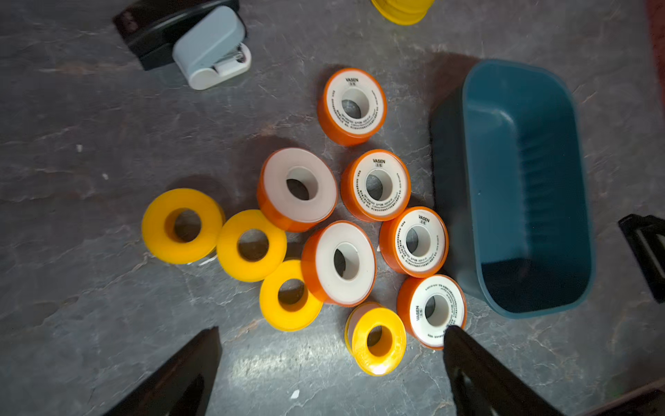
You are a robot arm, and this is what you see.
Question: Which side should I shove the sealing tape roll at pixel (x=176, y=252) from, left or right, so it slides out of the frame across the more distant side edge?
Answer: left

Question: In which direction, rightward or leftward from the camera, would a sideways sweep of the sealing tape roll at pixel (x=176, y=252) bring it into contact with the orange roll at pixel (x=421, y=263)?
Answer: rightward

